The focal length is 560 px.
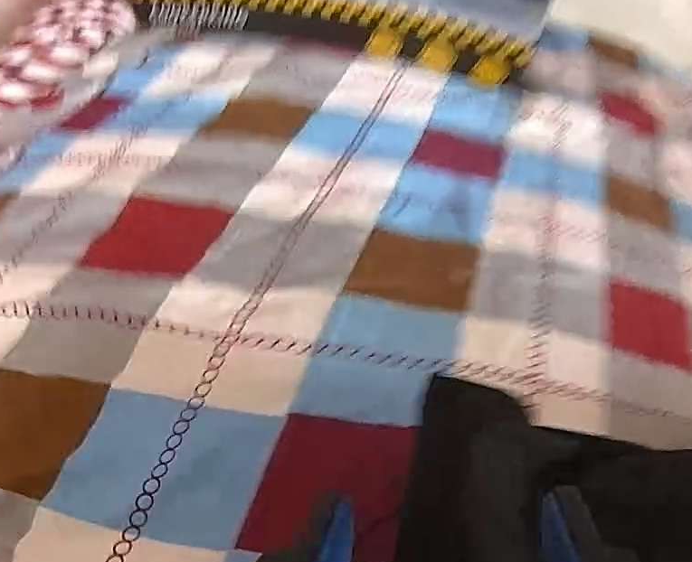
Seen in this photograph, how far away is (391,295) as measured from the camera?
31.1 centimetres

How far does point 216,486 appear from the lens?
219 millimetres

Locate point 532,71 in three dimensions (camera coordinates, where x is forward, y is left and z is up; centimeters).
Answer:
(54.0, -18.7, 22.8)

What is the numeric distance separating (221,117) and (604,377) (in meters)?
0.336

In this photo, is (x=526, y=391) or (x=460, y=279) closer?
(x=526, y=391)

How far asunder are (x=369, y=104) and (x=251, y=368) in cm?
28.0

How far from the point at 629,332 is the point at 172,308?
0.268 metres

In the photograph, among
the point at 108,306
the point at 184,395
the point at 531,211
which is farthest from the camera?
the point at 531,211

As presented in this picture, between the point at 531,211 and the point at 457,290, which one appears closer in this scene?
the point at 457,290

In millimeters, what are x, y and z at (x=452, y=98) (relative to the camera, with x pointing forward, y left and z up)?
(484, -91, 169)

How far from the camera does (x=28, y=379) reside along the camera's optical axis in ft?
0.798

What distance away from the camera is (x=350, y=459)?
0.235m

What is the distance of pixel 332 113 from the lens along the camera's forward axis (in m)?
0.442

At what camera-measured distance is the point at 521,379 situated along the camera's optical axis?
0.909 feet

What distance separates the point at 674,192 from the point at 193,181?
0.403 metres

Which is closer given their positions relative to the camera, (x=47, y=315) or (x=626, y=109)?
(x=47, y=315)

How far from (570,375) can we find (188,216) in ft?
0.806

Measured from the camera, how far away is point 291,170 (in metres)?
0.385

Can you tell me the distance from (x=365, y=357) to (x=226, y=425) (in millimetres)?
79

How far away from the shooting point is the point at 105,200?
1.122ft

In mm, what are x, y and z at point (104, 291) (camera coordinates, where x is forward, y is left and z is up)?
(288, 134, -2)

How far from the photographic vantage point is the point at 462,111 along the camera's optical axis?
47.2 centimetres

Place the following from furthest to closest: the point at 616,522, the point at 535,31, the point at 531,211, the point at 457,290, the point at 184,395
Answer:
the point at 535,31 > the point at 531,211 > the point at 457,290 > the point at 184,395 > the point at 616,522
